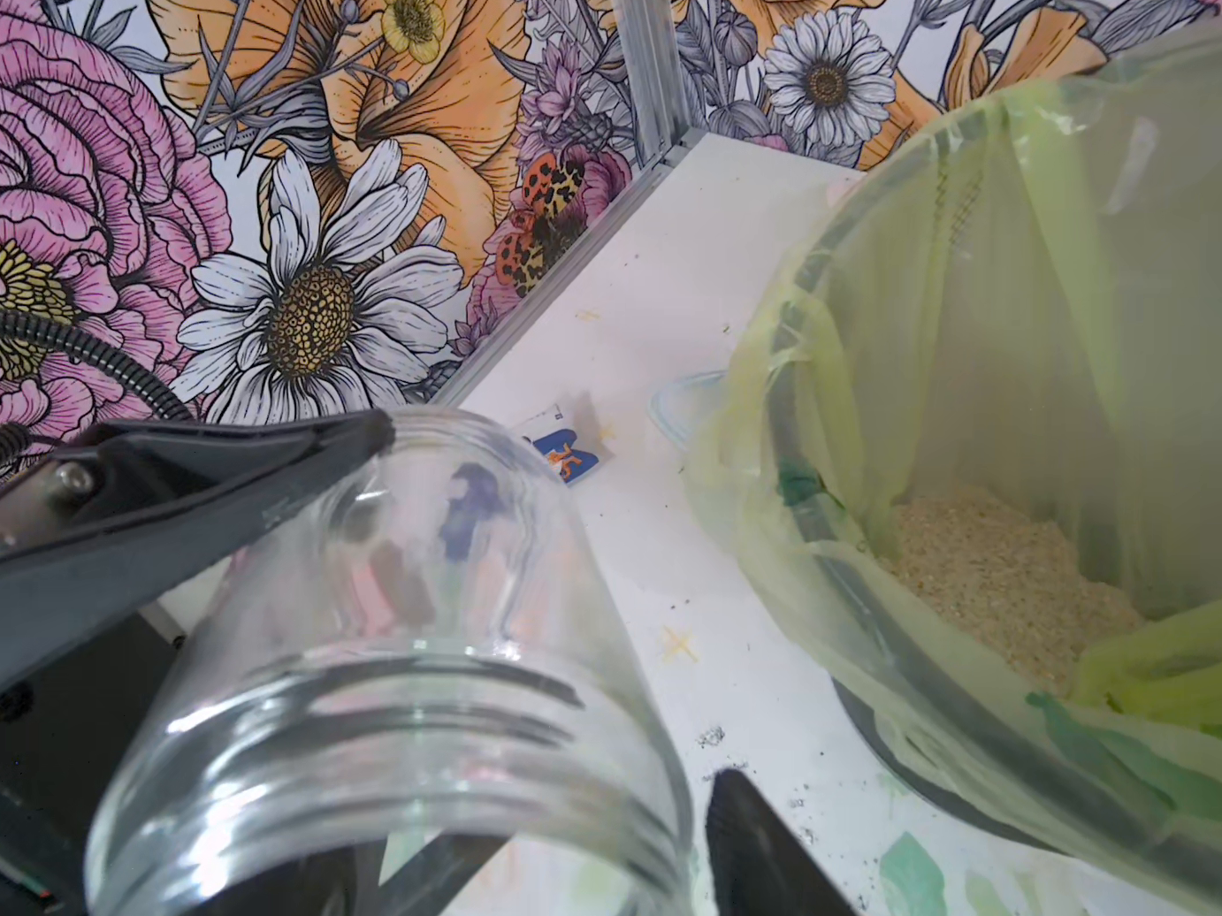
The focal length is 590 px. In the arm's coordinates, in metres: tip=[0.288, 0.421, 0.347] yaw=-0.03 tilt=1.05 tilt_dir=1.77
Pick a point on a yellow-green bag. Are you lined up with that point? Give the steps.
Yellow-green bag: at (1082, 316)
Spot straight below the gripper: (741, 832)
Error right in the picture ≈ 0.171 m
Error up in the picture ≈ 0.156 m
Picture right, in the arm's axes = (cos(yaw), sin(yaw)) = (cos(-0.03), sin(-0.03)) = (1.000, -0.030)
Picture up, in the arm's axes = (-sin(yaw), cos(yaw)) = (0.030, 1.000)
Move = error right × picture right + error up × picture up = 0.171 × (1.000, -0.030) + 0.156 × (0.030, 1.000) = (0.176, 0.151) m
Target = tip + move = (0.288, 0.421) + (0.176, 0.151) = (0.464, 0.572) m
Length of the move = √(0.176² + 0.151²) = 0.232 m
Lined up (within 0.02 m)? 0.232 ≥ 0.02, so no
